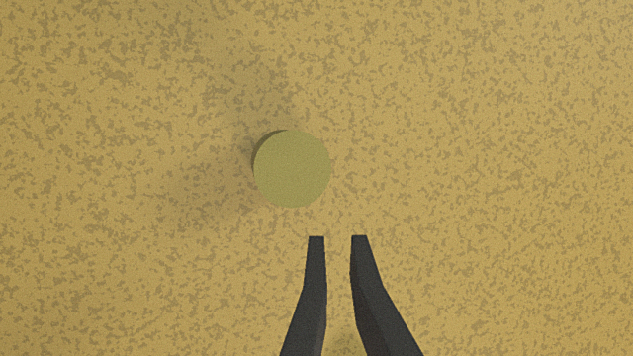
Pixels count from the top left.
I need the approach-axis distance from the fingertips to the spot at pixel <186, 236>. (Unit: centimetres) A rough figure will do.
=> Approximately 7 centimetres.
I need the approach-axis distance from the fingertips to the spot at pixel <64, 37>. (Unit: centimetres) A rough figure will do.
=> Approximately 11 centimetres.
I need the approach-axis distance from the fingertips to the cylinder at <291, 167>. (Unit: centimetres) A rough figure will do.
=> Approximately 6 centimetres.
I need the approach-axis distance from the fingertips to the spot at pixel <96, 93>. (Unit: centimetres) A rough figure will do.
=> Approximately 10 centimetres.
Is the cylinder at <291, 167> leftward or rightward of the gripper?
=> Left, I think.
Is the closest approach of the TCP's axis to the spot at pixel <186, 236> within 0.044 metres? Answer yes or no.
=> no
